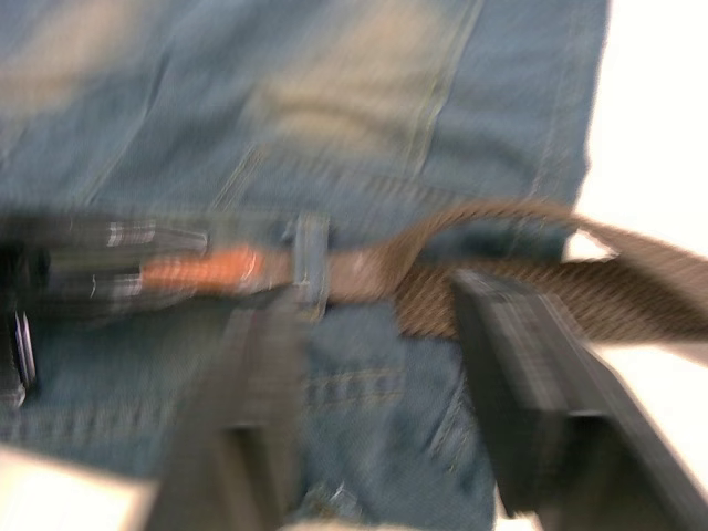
The spot at pixel 361,250 appears at a camera distance of 189mm.
The spot at pixel 613,117 appears at a camera distance of 230mm.
The spot at pixel 485,281 appears at a camera distance of 86mm.
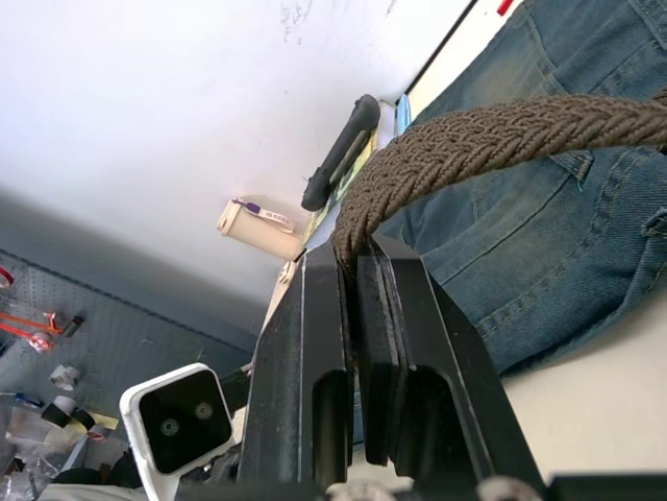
The spot at pixel 258,64 appears at a camera distance of 685mm.
The spot at pixel 140,85 appears at a camera distance of 738mm.
The spot at pixel 304,175 appears at a camera distance of 819mm.
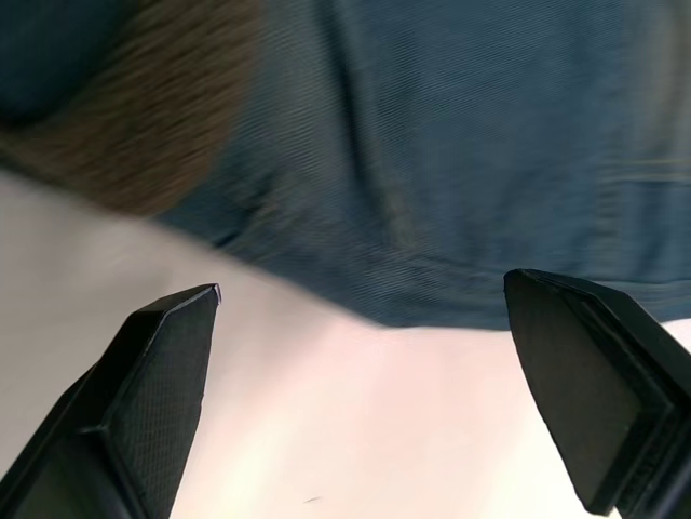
The spot at pixel 446,115 appears at a camera distance of 154mm.
The spot at pixel 231,279 appears at a camera distance of 132mm.
The spot at pixel 606,345 appears at a camera distance of 64mm.
